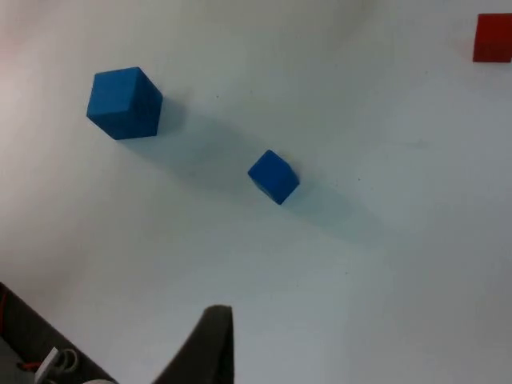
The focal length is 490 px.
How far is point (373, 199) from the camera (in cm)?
40.1
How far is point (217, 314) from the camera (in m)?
0.110
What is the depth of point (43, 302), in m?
0.462
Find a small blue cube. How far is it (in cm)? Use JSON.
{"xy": [274, 178], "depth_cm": 40.5}
